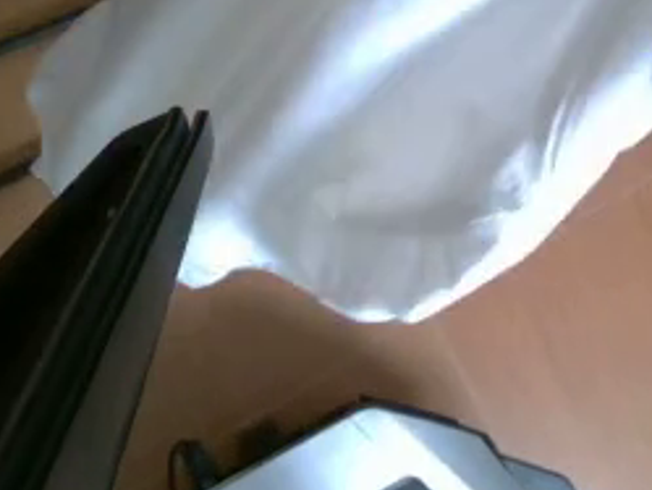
camera-to-point (163, 410) distance: 1.23 m.
point (490, 381) depth (from camera): 1.31 m.
distance camera to point (357, 472): 1.01 m.
Euclidean point (163, 410)–point (551, 475): 0.52 m.
point (496, 417) distance from viewpoint: 1.31 m.
point (587, 407) depth value: 1.34 m.
